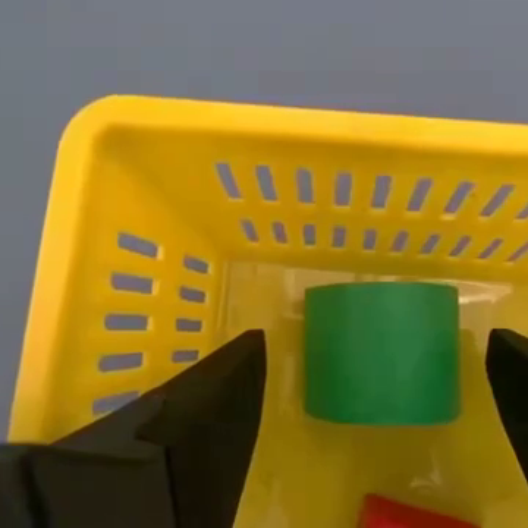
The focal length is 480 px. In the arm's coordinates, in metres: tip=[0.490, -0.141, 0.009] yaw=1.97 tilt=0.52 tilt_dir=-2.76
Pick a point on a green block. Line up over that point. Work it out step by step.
Green block: at (382, 352)
Spot straight below the gripper: (375, 347)
Gap right in the picture ≈ 0.001 m
Gap up in the picture ≈ -0.001 m
Picture right, in the arm's axes = (cos(yaw), sin(yaw)) = (cos(1.97), sin(1.97)) = (-0.389, 0.921)
Picture up, in the arm's axes = (-sin(yaw), cos(yaw)) = (-0.921, -0.389)
Move = gap right · picture right + gap up · picture up = 0.001 · (-0.389, 0.921) + (-0.001) · (-0.921, -0.389) = (0.001, 0.001) m
New position = tip + move = (0.490, -0.141) + (0.001, 0.001) = (0.491, -0.140) m
Length of the move = √(0.001² + 0.001²) = 0.001 m
Lined up before the move (within 0.02 m)? 0.001 < 0.02, so yes
